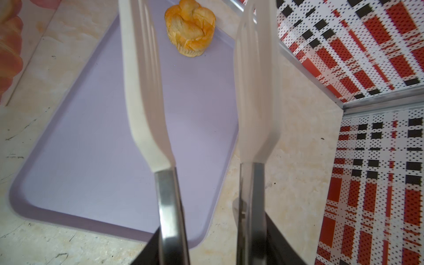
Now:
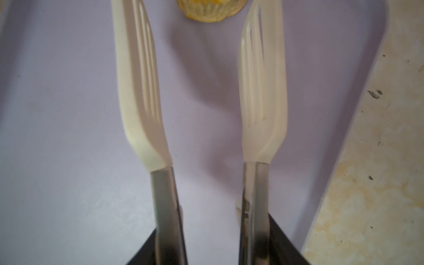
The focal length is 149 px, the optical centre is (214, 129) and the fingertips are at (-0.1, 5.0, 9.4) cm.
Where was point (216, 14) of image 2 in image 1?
[192, 54]
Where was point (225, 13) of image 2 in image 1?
[196, 54]
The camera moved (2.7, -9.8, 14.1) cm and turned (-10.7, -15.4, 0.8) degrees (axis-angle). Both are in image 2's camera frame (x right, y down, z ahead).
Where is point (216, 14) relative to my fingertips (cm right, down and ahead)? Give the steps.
Same point in image 1: (192, 54)
Lens distortion: small
With the camera's turn undone = (192, 54) rotated by (10.7, 15.4, -0.8) degrees = (231, 15)
Parallax in x = 231 - 216 = 15 px
Pixels from centre = 231 - 214 = 17 px
Depth = (focal length * move right - pixels from centre * move ahead) / parallax = (149 * 2.7 - 17 * 14.1) / 15 = (402.3 - 239.7) / 15 = 162.6 / 15 = 10.8 cm
Right of the camera ≈ 0.1 cm
Down from the camera ≈ -7.8 cm
From the fingertips = (right, down, depth) - fingertips = (0.1, -7.8, 10.8) - (-0.1, 5.0, 9.4) = (0.2, -12.8, 1.4) cm
Would closing now pinch that exact spot? no
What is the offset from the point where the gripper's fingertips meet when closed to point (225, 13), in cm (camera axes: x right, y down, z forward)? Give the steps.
Same point in image 1: (196, 54)
Lens distortion: small
With the camera's turn undone = (196, 54) rotated by (10.7, 15.4, -0.8) degrees = (235, 15)
Parallax in x = 235 - 225 = 10 px
Pixels from centre = 235 - 214 = 21 px
Depth = (focal length * move right - pixels from centre * move ahead) / parallax = (149 * 2.7 - 21 * 14.1) / 10 = (402.3 - 296.1) / 10 = 106.2 / 10 = 10.6 cm
Right of the camera ≈ 0.8 cm
Down from the camera ≈ -7.7 cm
From the fingertips = (right, down, depth) - fingertips = (0.8, -7.7, 10.6) - (-0.1, 5.0, 9.4) = (0.9, -12.7, 1.2) cm
Would closing now pinch that exact spot? no
